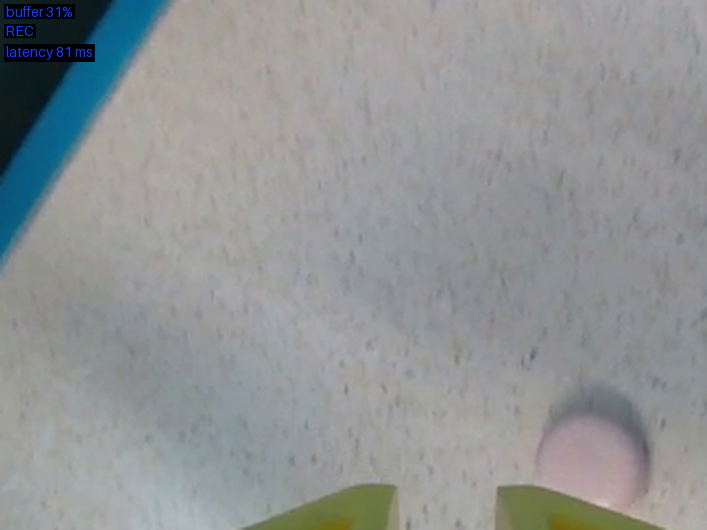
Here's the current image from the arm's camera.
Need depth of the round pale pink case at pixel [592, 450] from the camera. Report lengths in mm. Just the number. 378
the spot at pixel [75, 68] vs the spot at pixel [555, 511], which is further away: spot at pixel [75, 68]
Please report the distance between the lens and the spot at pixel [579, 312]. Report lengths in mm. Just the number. 420
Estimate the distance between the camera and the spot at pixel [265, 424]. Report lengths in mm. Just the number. 497
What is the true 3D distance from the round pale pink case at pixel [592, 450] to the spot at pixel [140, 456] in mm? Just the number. 283
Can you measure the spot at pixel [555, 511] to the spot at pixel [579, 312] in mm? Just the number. 351
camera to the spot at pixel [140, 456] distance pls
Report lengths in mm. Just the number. 535
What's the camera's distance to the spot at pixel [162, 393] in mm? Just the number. 543
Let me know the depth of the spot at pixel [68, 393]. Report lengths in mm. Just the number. 582
